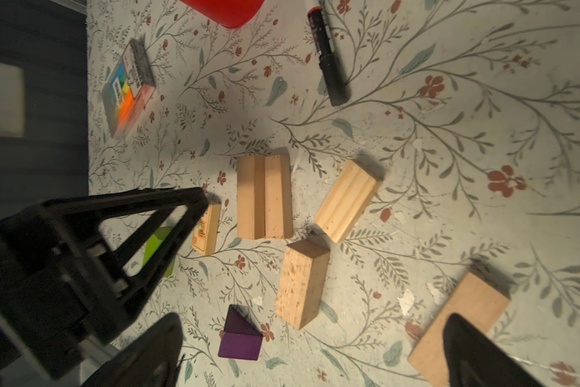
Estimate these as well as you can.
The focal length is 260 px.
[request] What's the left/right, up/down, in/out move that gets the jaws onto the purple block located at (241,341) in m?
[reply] Looks like 0.073m left, 0.177m down and 0.111m forward.
